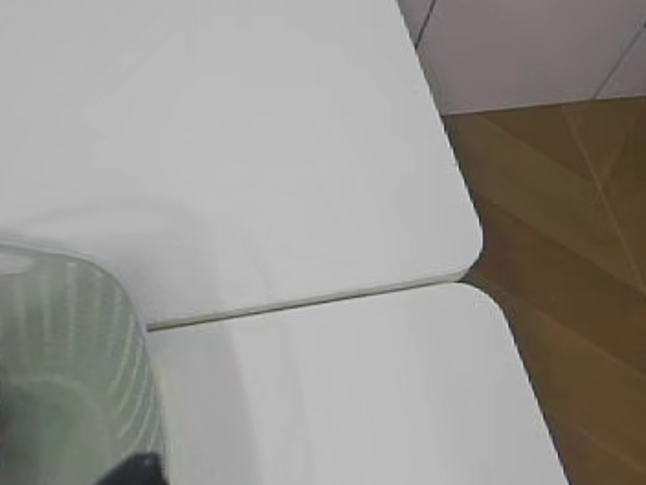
Q: Need depth of point (217, 30) from the camera.
A: Estimated at 0.58 metres.
Q: From the camera, how far is point (217, 348)?
A: I'd say 0.47 metres.
Q: How far is point (217, 348) from point (643, 153)?
A: Around 1.22 metres, point to point.
Q: How far is point (419, 456) to point (55, 147)?
A: Approximately 0.26 metres.
Q: Tell me the distance from the viewpoint to point (55, 147).
A: Estimated at 0.52 metres.
Q: Report the depth value at point (358, 4).
A: Close to 0.62 metres.
